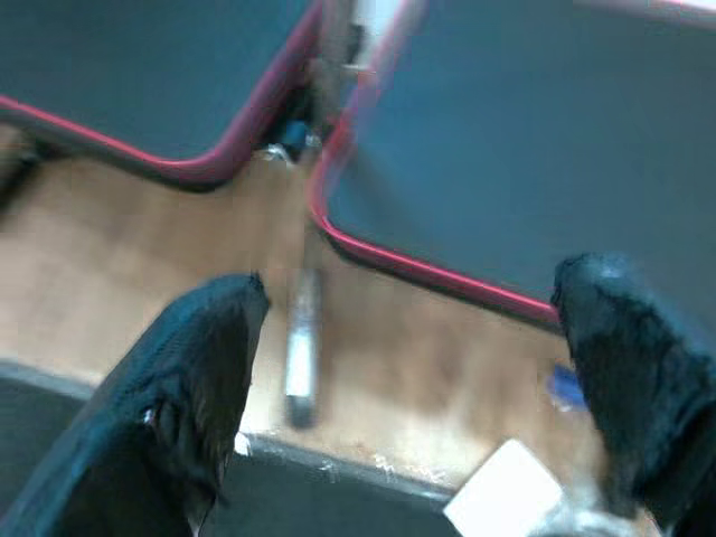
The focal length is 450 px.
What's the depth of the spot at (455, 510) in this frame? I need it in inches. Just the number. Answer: 25.5
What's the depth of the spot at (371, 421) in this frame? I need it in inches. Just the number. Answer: 27.1
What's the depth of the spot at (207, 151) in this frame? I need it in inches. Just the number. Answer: 11.7
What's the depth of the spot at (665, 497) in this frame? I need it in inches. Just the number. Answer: 2.6
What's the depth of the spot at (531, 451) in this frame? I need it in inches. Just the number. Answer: 26.7
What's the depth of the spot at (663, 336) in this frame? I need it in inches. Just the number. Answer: 2.6
